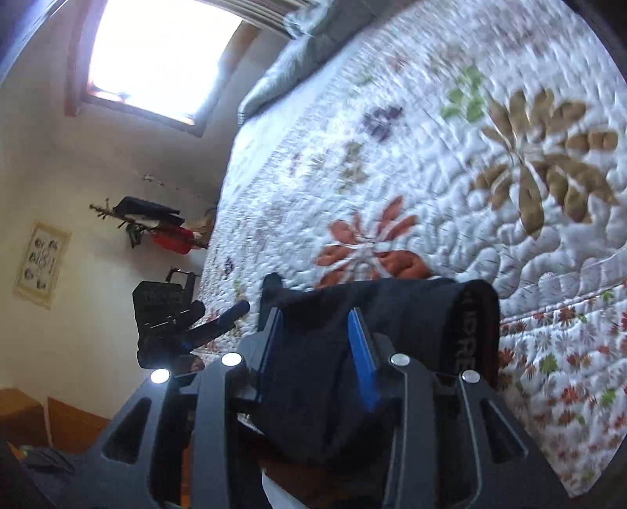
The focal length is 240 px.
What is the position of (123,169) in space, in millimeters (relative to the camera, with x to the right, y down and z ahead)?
(-2454, -1109, 2185)

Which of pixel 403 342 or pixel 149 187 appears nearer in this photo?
pixel 403 342

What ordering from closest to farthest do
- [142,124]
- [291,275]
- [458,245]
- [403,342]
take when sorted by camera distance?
[403,342] < [458,245] < [291,275] < [142,124]

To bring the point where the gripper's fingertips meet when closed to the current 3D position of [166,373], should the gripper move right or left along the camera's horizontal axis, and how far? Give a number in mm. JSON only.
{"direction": "left", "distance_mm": 48}

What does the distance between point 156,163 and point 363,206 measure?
3.092 m

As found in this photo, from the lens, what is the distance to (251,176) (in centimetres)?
91.1

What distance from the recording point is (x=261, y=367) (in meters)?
0.070

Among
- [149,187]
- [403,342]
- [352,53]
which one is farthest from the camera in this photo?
[149,187]

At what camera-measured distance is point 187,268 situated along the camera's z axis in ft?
8.327

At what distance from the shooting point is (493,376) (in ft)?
0.321

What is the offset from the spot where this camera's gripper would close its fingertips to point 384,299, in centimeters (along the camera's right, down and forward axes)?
(4.7, -0.7, 3.0)

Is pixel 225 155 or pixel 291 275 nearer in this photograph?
pixel 291 275

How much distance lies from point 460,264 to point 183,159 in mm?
3050

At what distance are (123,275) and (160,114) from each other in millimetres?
1765

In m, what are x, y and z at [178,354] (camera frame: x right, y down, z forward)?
(-0.173, 0.125, 0.250)

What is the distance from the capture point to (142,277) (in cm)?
216.4

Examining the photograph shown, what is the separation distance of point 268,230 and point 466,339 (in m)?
0.472

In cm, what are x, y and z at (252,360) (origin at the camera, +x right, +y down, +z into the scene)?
(-2.1, 3.5, 7.4)

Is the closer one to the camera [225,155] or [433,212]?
[433,212]

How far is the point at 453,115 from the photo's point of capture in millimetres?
186

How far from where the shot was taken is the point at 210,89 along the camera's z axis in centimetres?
172.8

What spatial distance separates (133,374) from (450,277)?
289.8 cm

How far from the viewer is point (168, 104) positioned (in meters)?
1.788

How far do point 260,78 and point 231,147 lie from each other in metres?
0.909

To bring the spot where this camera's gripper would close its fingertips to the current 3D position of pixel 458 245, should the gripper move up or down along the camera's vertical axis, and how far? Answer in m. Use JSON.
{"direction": "up", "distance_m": 0.045}

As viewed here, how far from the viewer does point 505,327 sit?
120 millimetres

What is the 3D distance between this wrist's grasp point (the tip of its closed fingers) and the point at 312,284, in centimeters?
19.3
